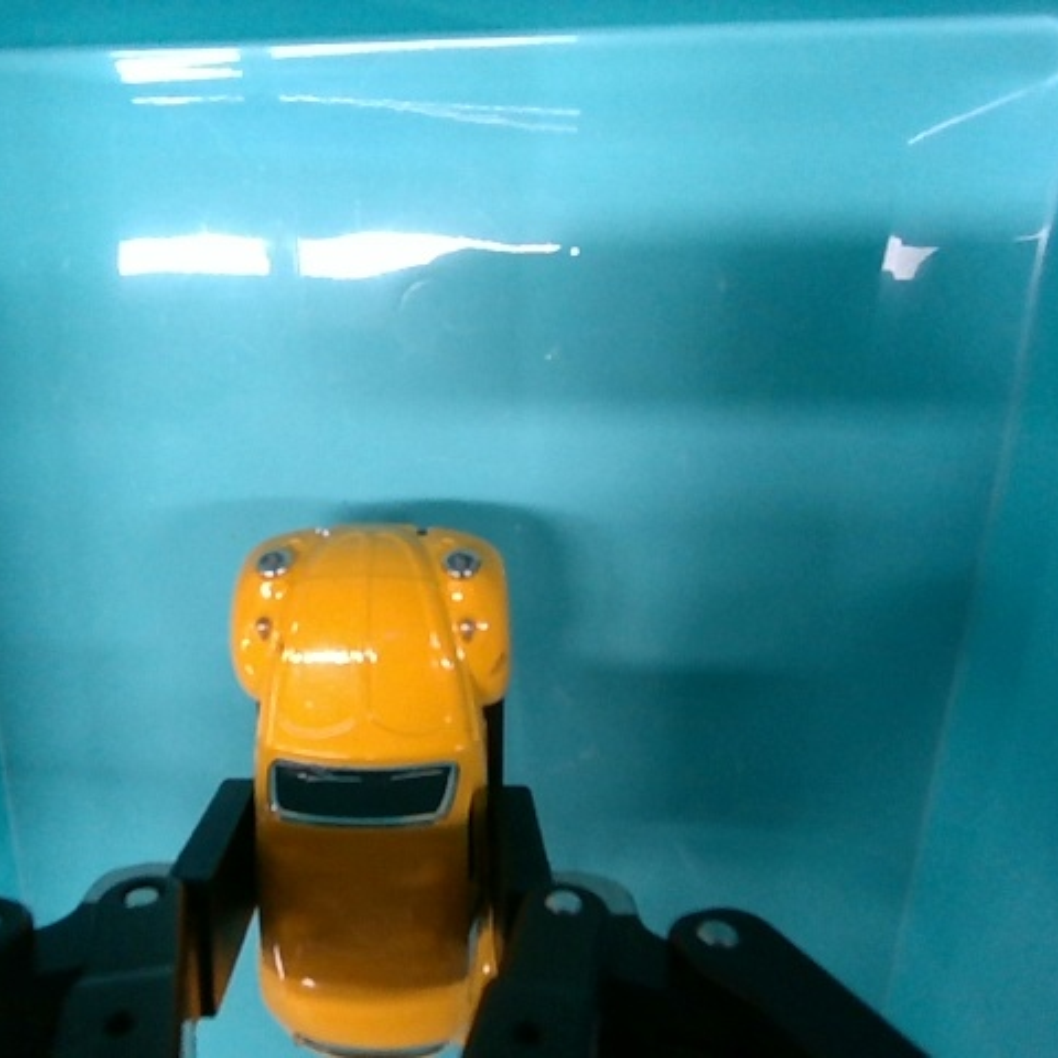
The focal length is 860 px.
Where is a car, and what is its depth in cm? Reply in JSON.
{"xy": [369, 629], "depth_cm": 13.5}
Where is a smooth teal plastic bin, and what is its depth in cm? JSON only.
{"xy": [717, 307], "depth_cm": 16.1}
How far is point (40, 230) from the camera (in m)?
0.178
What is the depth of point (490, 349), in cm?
17.1
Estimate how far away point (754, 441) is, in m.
0.167
